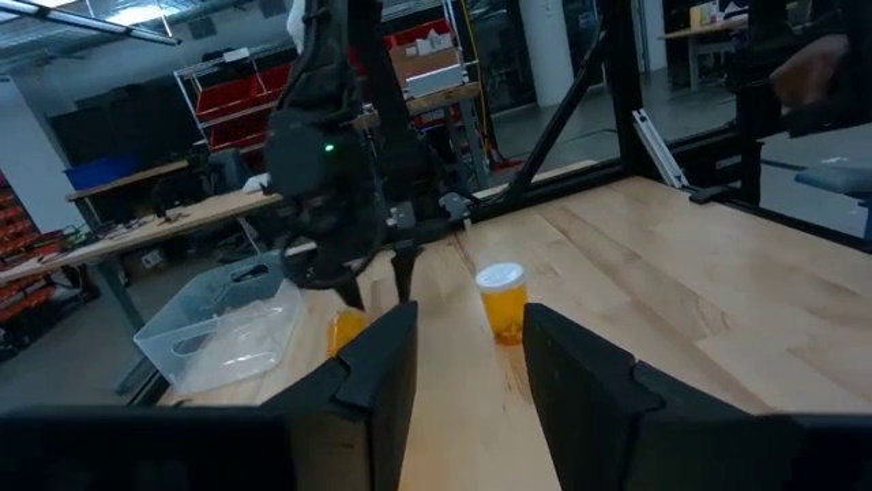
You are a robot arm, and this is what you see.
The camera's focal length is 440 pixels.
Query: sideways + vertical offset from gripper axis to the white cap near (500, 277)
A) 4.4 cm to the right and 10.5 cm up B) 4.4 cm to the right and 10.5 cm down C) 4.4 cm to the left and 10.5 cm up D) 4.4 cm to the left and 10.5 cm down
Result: B
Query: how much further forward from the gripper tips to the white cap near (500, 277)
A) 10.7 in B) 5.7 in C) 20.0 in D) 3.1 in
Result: A
